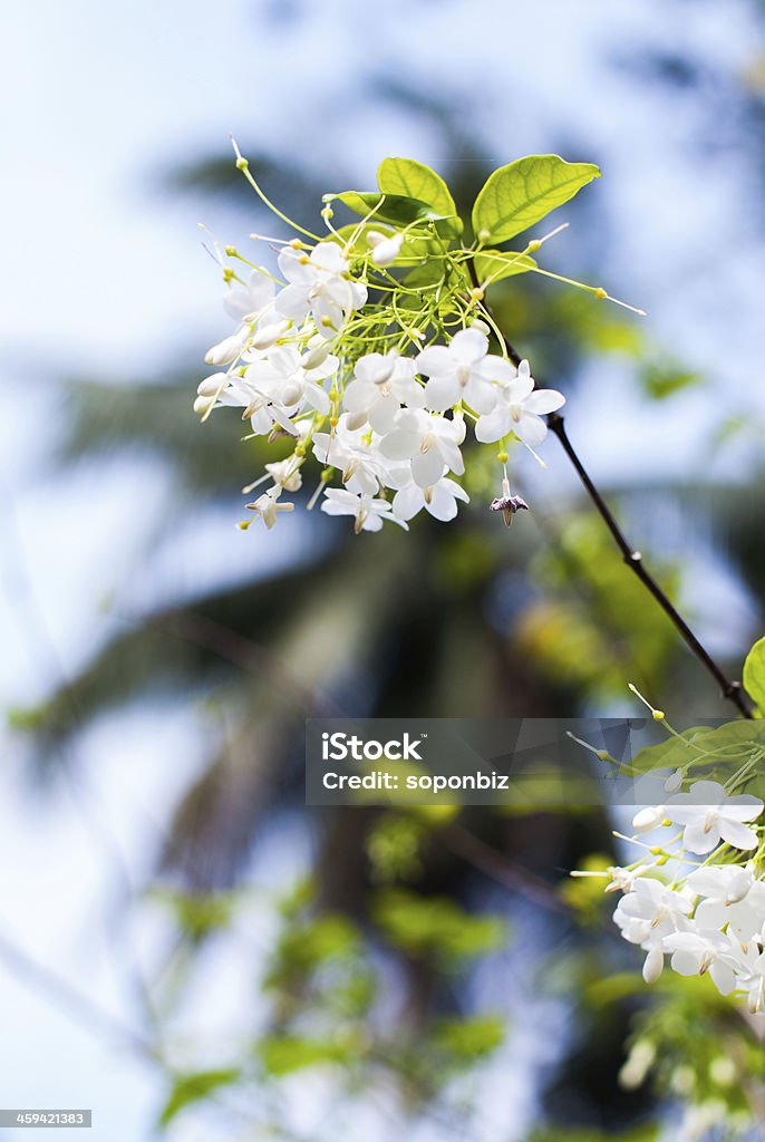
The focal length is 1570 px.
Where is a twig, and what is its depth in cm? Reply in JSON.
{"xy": [626, 545], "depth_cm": 30.8}
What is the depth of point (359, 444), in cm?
31.6
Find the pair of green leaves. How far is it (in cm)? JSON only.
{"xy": [491, 204], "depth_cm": 31.4}
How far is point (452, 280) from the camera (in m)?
0.310
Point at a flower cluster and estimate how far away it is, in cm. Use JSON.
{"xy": [366, 385], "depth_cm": 28.9}
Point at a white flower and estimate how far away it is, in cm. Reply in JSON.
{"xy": [652, 919], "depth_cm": 30.1}
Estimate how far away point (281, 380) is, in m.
0.305
